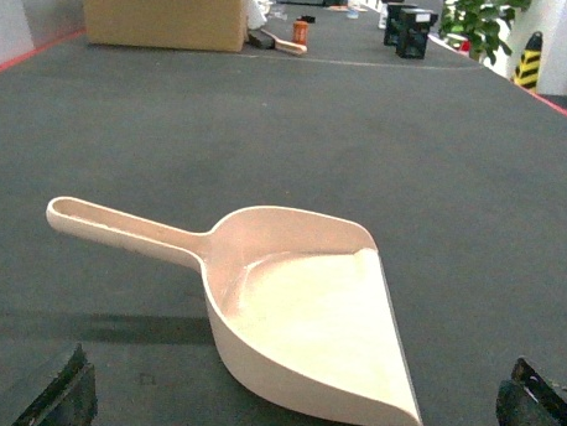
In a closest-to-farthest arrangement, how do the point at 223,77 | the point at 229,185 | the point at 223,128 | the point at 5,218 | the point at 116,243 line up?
1. the point at 116,243
2. the point at 5,218
3. the point at 229,185
4. the point at 223,128
5. the point at 223,77

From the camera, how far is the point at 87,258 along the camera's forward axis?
48.6cm

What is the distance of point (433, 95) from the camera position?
117.8 cm

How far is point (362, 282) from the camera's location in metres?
0.476

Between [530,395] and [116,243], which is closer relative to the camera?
[530,395]

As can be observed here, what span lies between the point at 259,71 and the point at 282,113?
0.352m

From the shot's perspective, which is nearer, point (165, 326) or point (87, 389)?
point (87, 389)

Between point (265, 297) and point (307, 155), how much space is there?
39.0cm

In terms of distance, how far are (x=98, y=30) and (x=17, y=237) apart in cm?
111.0

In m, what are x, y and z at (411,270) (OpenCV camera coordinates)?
(0.131, 0.060, 0.511)

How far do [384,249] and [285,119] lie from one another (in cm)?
46.8

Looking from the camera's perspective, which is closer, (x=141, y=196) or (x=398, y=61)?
(x=141, y=196)

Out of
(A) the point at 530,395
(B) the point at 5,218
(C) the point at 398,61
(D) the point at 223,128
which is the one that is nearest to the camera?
(A) the point at 530,395

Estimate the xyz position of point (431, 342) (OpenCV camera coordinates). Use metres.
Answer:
(0.124, 0.109, 0.415)

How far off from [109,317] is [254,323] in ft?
0.406

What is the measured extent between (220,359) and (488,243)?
354 mm

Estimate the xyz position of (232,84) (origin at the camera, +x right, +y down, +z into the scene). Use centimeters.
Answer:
(-11.8, -29.2, 114.8)

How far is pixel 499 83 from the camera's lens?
1310mm

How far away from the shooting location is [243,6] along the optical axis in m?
1.470

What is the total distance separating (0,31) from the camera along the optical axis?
3.884ft

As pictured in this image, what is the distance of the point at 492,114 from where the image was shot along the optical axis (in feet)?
3.507

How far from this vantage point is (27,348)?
37.4 cm

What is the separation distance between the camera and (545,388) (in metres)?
0.087
